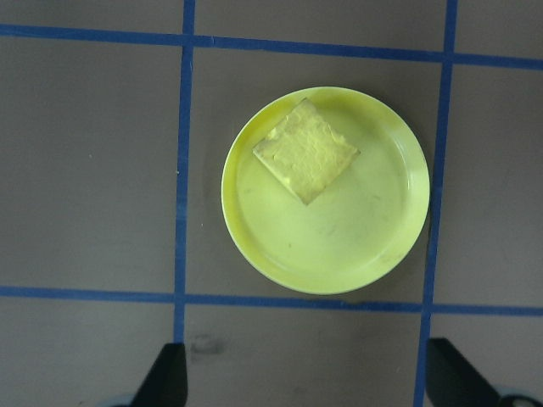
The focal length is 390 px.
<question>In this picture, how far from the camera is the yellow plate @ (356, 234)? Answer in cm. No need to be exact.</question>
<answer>36 centimetres</answer>
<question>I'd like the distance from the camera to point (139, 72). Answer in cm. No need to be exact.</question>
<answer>35 centimetres</answer>
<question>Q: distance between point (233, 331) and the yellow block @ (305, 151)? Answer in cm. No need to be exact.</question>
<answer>18 centimetres</answer>
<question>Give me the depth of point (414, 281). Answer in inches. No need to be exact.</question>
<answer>15 inches</answer>
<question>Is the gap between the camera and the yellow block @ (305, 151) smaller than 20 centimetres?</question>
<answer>nope</answer>
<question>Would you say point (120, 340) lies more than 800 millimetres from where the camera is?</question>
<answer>nope</answer>
